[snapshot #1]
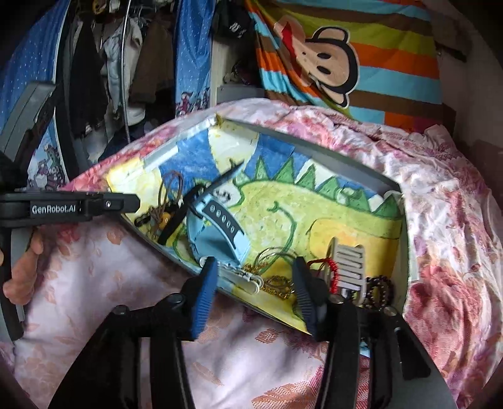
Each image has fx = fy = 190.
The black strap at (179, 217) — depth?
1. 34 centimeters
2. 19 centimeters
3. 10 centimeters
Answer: 2. 19 centimeters
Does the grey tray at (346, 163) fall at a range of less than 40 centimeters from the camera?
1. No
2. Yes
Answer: 2. Yes
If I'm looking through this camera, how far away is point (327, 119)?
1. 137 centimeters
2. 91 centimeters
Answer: 2. 91 centimeters
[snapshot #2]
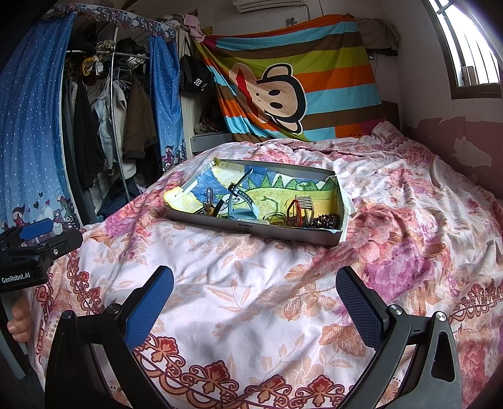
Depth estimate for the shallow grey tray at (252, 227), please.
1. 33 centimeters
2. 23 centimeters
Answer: 1. 33 centimeters
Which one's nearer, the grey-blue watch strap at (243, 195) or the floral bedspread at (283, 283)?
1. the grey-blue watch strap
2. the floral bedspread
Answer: 2. the floral bedspread
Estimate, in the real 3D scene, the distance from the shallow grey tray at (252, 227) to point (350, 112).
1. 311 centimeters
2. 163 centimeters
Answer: 2. 163 centimeters
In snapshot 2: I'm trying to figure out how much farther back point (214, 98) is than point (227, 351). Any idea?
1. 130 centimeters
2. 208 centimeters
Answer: 1. 130 centimeters
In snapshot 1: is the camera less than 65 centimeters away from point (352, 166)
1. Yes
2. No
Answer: 1. Yes
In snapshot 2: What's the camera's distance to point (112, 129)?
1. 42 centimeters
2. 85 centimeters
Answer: 2. 85 centimeters
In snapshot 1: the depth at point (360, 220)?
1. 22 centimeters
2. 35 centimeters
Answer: 1. 22 centimeters
